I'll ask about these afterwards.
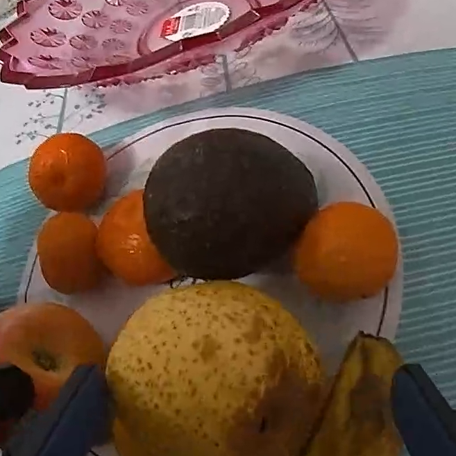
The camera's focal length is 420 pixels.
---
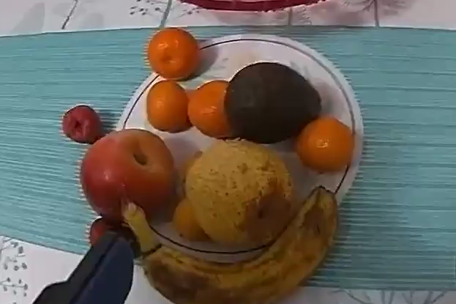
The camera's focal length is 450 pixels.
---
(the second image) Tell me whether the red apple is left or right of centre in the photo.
left
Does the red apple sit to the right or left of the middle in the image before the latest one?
left
